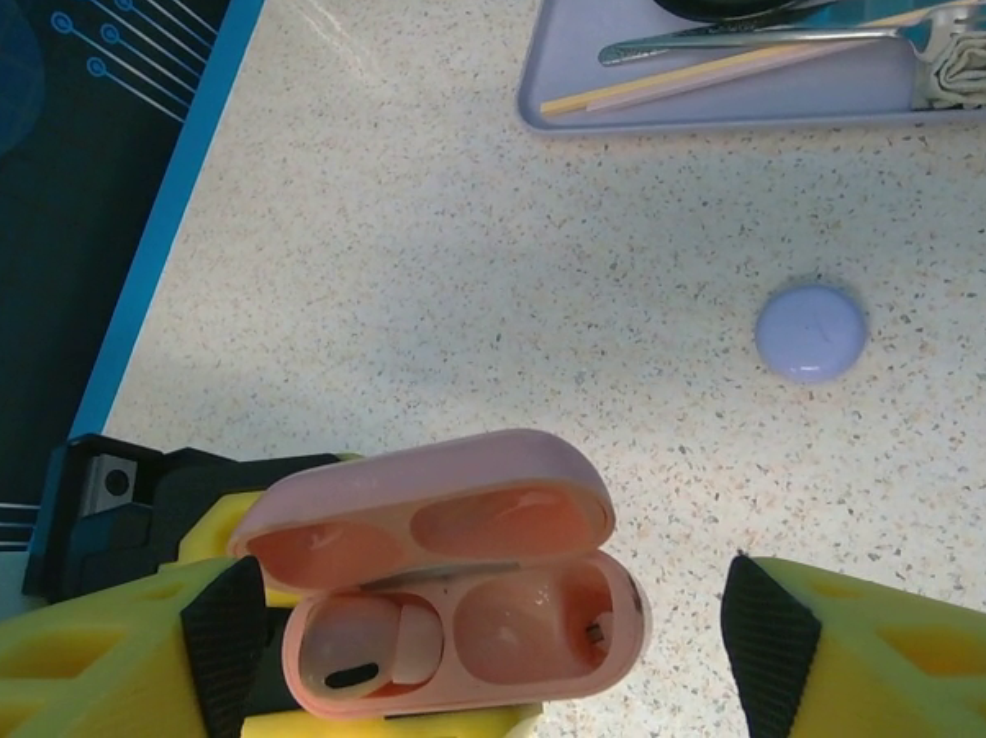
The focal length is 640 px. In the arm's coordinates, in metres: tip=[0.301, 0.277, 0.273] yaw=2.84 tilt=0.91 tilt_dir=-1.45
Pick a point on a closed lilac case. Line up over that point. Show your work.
Closed lilac case: pixel (808, 333)
Spot straight below the gripper: (512, 589)
Error right in the picture ~ 0.046 m
Error up in the picture ~ 0.114 m
Picture right, in the arm's axes = (cos(yaw), sin(yaw)) = (cos(2.84), sin(2.84)) = (-0.955, 0.297)
Picture up, in the arm's axes = (-sin(yaw), cos(yaw)) = (-0.297, -0.955)
Move = error right * picture right + error up * picture up = 0.046 * (-0.955, 0.297) + 0.114 * (-0.297, -0.955) = (-0.078, -0.095) m
Target = tip + move = (0.301, 0.277) + (-0.078, -0.095) = (0.223, 0.182) m
Distance to move = sqrt((-0.078)**2 + (-0.095)**2) = 0.123 m
Lined up before the move (within 0.02 m)? 0.123 >= 0.02, so no
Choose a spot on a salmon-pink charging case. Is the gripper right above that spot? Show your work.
Salmon-pink charging case: pixel (464, 632)
Spot straight below the gripper: (512, 589)
Error right in the picture ~ -0.008 m
Error up in the picture ~ -0.006 m
Picture right, in the arm's axes = (cos(yaw), sin(yaw)) = (cos(2.84), sin(2.84)) = (-0.955, 0.297)
Picture up, in the arm's axes = (-sin(yaw), cos(yaw)) = (-0.297, -0.955)
Move = error right * picture right + error up * picture up = -0.008 * (-0.955, 0.297) + (-0.006) * (-0.297, -0.955) = (0.009, 0.003) m
Target = tip + move = (0.301, 0.277) + (0.009, 0.003) = (0.310, 0.280) m
Distance to move = sqrt(0.009**2 + 0.003**2) = 0.009 m
Lined up (within 0.02 m)? 0.009 < 0.02, so yes
